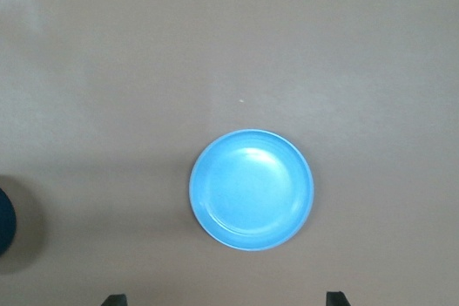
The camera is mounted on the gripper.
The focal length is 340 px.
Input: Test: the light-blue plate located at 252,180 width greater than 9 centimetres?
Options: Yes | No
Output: Yes
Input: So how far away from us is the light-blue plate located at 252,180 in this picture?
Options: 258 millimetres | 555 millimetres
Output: 555 millimetres
